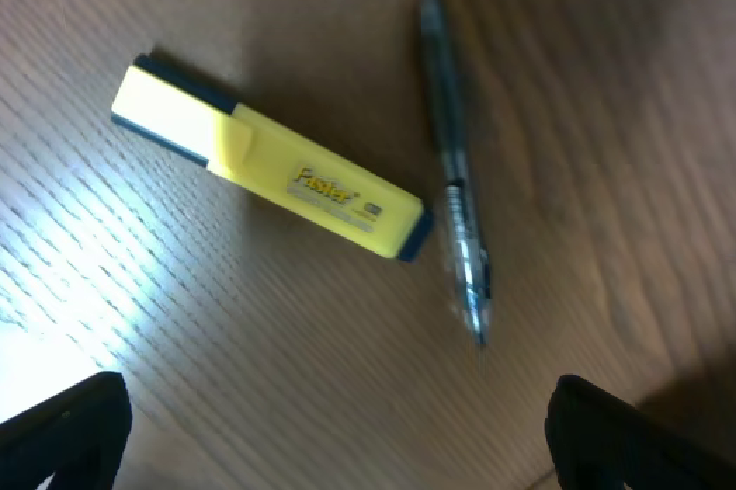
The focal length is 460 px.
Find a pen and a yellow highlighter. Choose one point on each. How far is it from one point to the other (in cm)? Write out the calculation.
Pen: pixel (469, 252), depth ≈ 18.4 cm
Yellow highlighter: pixel (173, 110), depth ≈ 14.3 cm
Gap in the image plane ≈ 11.5 cm
Depth gap = 18.4 − 14.3 = 4.1 cm
Total distance = √(gap in the image plane² + depth gap²) = √(11.5² + 4.1²) = 12.2 cm
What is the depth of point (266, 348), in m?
0.190
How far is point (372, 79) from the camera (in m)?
0.165
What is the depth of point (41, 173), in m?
0.157
